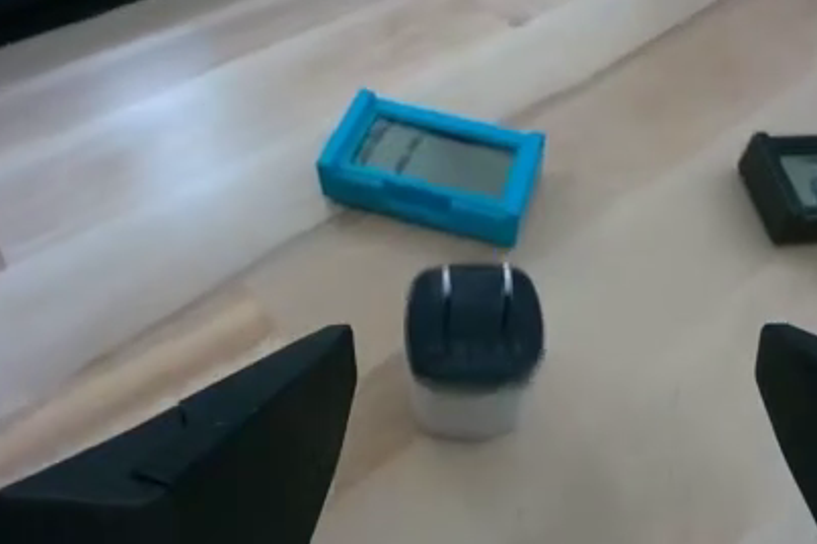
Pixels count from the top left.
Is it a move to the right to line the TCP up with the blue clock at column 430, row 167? No
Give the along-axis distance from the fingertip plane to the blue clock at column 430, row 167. Still 9.5 centimetres.
